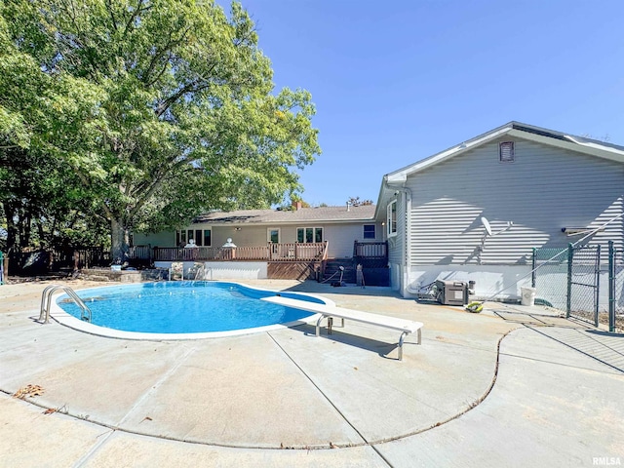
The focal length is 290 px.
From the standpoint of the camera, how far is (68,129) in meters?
11.7

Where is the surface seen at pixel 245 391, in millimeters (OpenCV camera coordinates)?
(-721, 1699, 3082)

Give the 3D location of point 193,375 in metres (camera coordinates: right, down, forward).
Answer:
(-1.43, 1.71, 3.44)

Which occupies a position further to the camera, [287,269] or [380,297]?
[287,269]

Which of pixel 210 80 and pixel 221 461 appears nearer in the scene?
pixel 221 461

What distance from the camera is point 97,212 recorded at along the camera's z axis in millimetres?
17641

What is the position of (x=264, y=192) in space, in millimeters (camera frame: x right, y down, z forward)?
(-2527, -2214, 15266)

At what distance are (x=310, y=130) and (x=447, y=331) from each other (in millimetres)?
14788

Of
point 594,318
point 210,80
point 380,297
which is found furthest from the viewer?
point 210,80

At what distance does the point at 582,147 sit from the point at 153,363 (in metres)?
11.8

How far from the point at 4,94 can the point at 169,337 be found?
14.6 metres

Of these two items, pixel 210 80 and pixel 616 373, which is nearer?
pixel 616 373

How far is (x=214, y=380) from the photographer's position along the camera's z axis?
333 centimetres

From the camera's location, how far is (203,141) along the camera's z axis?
46.8ft

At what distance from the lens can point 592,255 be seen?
8.74 metres

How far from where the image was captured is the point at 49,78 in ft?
38.9

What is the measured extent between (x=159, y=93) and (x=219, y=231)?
10.2 meters

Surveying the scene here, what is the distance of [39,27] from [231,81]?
8318 millimetres

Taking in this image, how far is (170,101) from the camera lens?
51.7 ft

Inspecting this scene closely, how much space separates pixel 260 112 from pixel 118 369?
47.1 ft

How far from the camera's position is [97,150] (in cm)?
1275

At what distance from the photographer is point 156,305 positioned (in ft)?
33.4

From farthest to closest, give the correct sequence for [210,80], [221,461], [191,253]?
[191,253]
[210,80]
[221,461]
